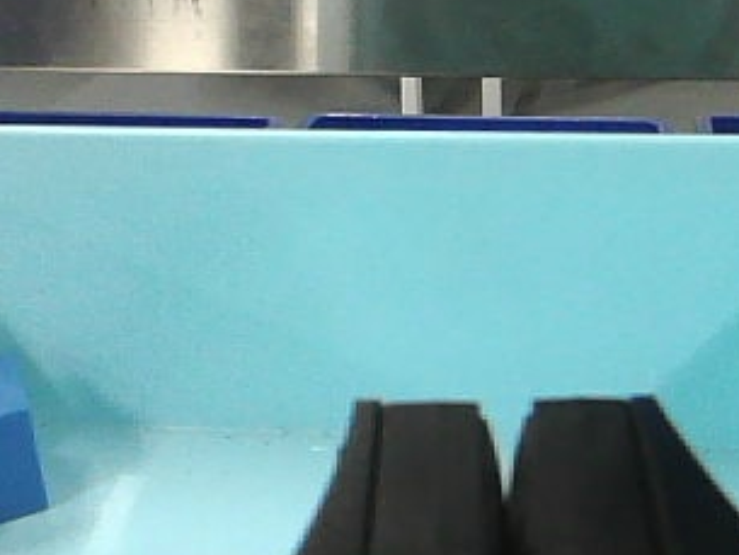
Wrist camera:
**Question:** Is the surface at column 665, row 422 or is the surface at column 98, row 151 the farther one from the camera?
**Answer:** The surface at column 98, row 151 is further.

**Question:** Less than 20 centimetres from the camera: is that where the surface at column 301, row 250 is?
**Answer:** No

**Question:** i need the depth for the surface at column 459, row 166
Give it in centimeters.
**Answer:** It's about 34.1 centimetres away.

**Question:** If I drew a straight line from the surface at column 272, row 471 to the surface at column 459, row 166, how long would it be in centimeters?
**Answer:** Around 11.0 centimetres.

